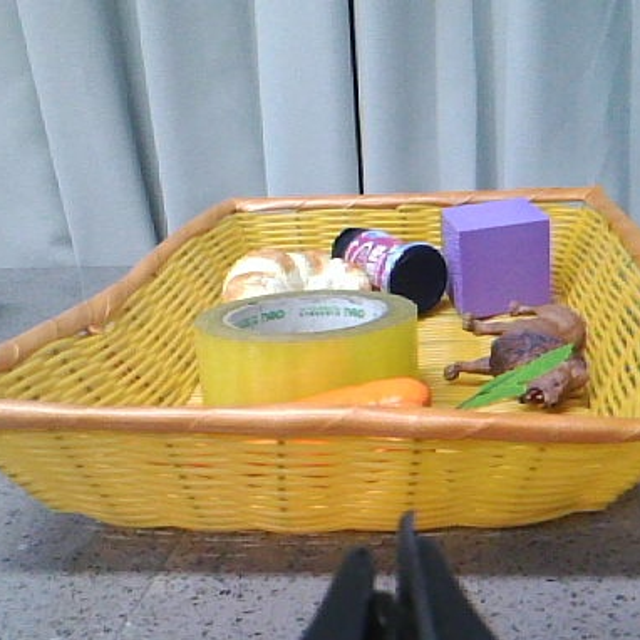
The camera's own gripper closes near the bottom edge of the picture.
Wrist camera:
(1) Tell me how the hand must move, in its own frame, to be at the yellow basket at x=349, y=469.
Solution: 0.5 inches left, 2.2 inches down, 6.2 inches forward
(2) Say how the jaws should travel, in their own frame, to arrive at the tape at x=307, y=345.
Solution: 1.4 inches left, 1.6 inches down, 9.5 inches forward
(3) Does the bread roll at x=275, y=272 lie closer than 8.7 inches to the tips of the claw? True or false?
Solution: False
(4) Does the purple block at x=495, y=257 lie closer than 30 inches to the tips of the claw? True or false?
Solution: True
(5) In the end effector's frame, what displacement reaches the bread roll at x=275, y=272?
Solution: 2.7 inches left, 1.7 inches down, 15.9 inches forward
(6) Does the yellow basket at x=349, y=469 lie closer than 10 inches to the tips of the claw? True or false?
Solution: True
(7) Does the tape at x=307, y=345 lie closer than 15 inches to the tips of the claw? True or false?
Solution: True
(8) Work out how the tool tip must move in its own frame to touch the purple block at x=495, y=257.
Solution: 2.7 inches right, 1.5 inches down, 16.4 inches forward
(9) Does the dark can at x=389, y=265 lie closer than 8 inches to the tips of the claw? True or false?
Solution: False
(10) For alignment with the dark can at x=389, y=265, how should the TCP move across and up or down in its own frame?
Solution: 0.1 inches right, 1.7 inches down
